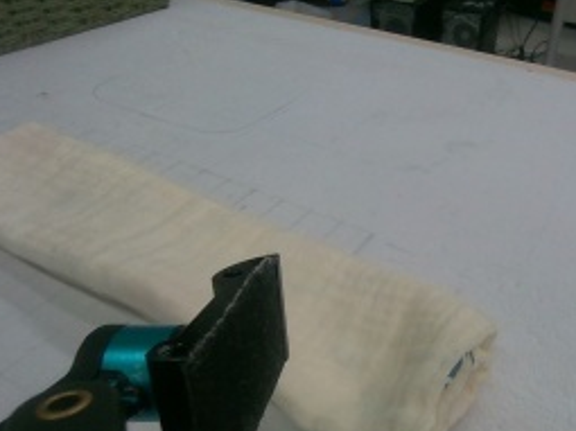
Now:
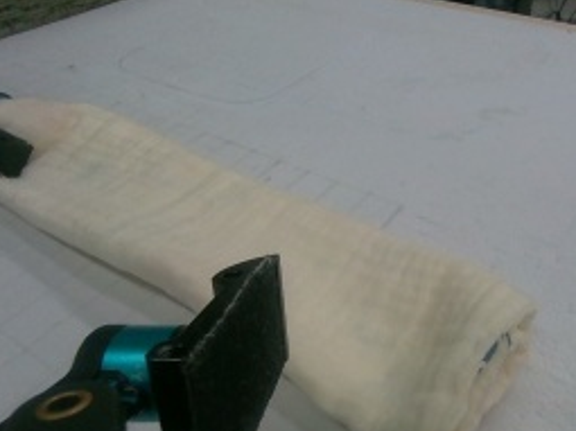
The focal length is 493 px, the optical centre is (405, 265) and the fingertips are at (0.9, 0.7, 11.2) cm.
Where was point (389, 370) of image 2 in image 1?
[363, 388]
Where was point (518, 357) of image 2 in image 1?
[480, 375]
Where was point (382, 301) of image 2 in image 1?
[356, 323]
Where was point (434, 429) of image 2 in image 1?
out of view
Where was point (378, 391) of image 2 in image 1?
[353, 408]
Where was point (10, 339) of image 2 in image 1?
out of view
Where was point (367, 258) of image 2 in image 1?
[340, 283]
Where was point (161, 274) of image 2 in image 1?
[143, 297]
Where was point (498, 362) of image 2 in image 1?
[462, 378]
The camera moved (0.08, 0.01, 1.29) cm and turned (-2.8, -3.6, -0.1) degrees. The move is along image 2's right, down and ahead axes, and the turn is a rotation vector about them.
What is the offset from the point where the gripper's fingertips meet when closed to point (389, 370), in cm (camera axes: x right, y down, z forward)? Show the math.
Same point in image 1: (363, 388)
Lens distortion: small
Without the rotation = (363, 388) rotated by (2.8, 3.6, 0.1) degrees = (394, 362)
Disparity in y = 362 - 370 = -8 px, too small to triangulate
Depth by eye ≈ 15.8 cm
Right of the camera = (x - centre x) · depth / focal length = (389 - 405) · 15.8 / 493 = -0.5 cm
Down from the camera = (y - centre y) · depth / focal length = (370 - 265) · 15.8 / 493 = 3.4 cm
Offset = (right, down, depth) - fingertips = (-0.5, 3.4, 15.8) - (0.9, 0.7, 11.2) = (-1.4, 2.7, 4.6) cm
Between the fingers? no
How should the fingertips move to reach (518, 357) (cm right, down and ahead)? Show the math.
Same point in image 1: (480, 375)
Lens distortion: small
Without the rotation = (480, 375) rotated by (2.8, 3.6, 0.1) degrees = (511, 351)
Disparity in x = 511 - 518 = -7 px, too small to triangulate
Depth by eye ≈ 16.8 cm
Right of the camera = (x - centre x) · depth / focal length = (518 - 405) · 16.8 / 493 = 3.9 cm
Down from the camera = (y - centre y) · depth / focal length = (357 - 265) · 16.8 / 493 = 3.1 cm
Offset = (right, down, depth) - fingertips = (3.9, 3.1, 16.8) - (0.9, 0.7, 11.2) = (3.0, 2.4, 5.6) cm
Between the fingers? no
